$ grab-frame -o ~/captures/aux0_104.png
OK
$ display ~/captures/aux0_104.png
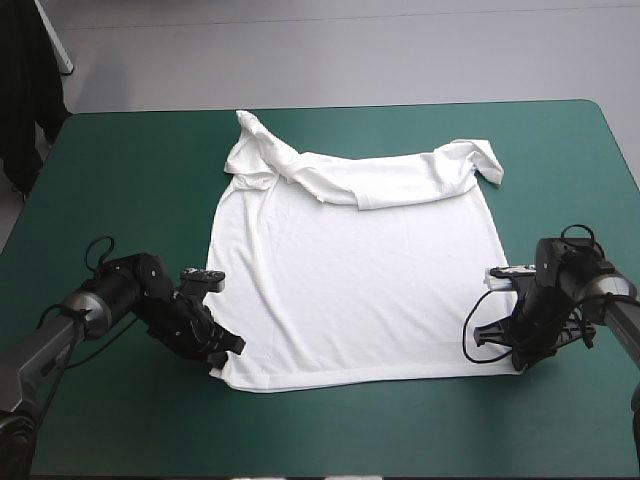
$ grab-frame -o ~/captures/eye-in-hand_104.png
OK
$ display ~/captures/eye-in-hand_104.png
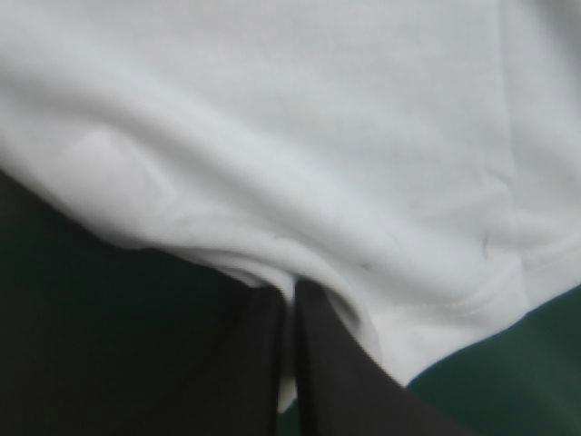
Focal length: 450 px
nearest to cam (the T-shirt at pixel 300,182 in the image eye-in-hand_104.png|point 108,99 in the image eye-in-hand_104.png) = Point 108,99 in the image eye-in-hand_104.png
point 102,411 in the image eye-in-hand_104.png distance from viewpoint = 124mm
